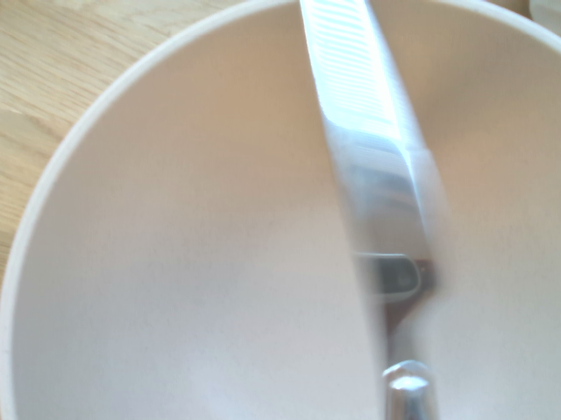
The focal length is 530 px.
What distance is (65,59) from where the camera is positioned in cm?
23.6

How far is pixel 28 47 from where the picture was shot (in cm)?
23.5

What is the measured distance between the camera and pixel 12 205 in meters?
0.228

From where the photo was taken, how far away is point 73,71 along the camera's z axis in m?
0.236

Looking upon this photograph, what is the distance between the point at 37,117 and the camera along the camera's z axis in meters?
0.232

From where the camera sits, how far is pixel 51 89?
23.4cm

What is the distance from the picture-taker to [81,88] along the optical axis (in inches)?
9.25

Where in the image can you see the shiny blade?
[368,141]

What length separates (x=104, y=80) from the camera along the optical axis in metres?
0.236

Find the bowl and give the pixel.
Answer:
(176,262)
